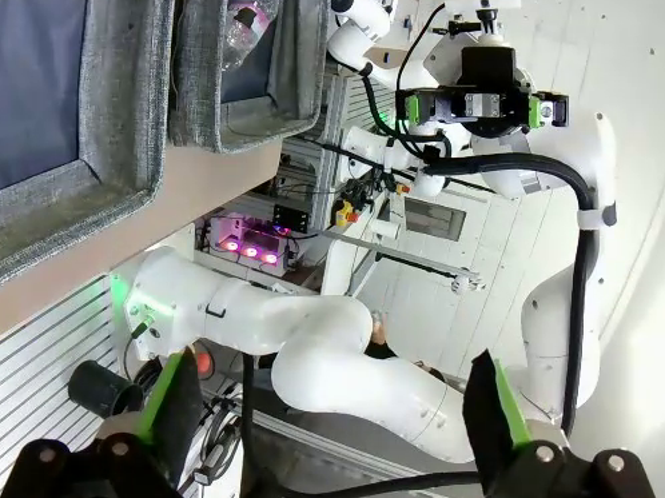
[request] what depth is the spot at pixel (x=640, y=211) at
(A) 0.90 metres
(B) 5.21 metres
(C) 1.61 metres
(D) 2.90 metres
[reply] D
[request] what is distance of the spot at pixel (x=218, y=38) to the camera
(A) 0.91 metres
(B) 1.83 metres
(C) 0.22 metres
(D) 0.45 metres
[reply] D
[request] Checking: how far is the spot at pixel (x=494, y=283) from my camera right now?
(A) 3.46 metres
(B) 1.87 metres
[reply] A
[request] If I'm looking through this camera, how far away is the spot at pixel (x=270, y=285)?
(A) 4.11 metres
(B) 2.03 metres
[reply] B
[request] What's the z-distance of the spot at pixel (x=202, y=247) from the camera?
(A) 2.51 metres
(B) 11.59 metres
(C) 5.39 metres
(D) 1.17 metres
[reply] A
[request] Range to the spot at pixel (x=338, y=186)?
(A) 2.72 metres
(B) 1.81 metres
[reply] B
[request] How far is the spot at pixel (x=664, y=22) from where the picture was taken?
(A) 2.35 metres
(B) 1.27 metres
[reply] A
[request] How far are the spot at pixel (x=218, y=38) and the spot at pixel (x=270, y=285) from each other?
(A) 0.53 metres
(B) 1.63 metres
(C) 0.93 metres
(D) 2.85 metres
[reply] B
